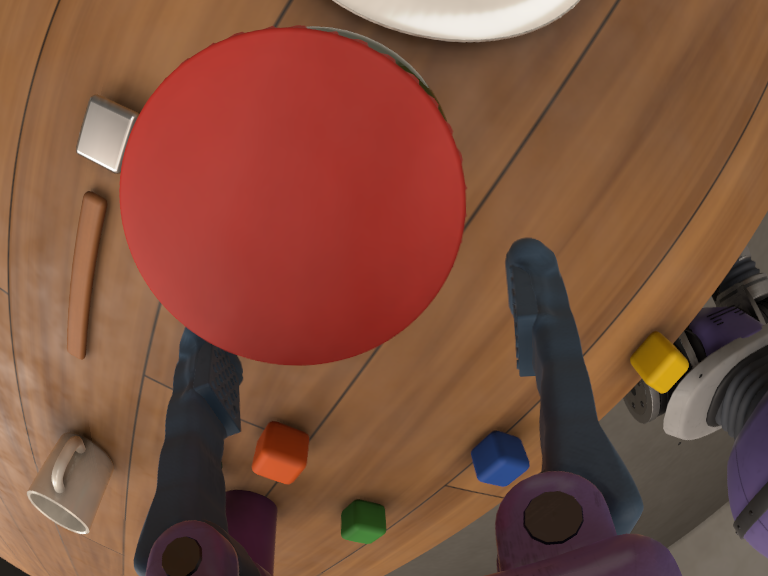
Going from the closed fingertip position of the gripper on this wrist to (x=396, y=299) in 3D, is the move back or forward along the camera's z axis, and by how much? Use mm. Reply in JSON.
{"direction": "back", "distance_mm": 59}

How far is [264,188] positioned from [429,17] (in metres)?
0.134

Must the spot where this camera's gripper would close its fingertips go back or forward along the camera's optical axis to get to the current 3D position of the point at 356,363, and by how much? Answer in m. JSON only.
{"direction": "forward", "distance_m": 0.116}

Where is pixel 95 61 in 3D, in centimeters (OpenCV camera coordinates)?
(-15.9, -12.5, 14.7)

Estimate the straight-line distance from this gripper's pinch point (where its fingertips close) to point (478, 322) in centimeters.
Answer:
12.6

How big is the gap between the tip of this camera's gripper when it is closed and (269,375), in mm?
147

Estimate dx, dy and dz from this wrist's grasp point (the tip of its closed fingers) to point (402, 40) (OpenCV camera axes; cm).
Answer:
(1.6, -12.7, 2.5)

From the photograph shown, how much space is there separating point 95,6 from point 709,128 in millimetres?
380

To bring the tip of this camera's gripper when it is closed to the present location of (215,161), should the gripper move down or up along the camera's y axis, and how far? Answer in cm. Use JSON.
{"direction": "up", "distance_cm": 3.0}

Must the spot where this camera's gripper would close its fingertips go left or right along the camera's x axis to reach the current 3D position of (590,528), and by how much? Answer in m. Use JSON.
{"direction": "right", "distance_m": 0.037}

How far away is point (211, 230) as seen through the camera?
0.220ft

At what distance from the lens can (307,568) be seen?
43.2 cm

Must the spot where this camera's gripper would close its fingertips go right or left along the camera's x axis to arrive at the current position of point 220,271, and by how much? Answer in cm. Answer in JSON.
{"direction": "left", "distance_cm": 2.4}

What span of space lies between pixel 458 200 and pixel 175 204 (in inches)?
2.04

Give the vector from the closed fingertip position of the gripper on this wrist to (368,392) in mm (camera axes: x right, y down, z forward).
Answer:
(-4, 65, 130)

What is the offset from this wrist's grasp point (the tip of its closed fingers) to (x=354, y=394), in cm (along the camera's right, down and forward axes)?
(-1.3, 6.6, 13.0)

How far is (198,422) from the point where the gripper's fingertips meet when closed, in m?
0.067

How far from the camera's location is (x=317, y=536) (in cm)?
37.7

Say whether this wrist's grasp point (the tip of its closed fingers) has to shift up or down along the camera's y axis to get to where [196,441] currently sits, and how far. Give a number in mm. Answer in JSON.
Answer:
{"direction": "down", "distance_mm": 31}

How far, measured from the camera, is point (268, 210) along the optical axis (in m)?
0.066
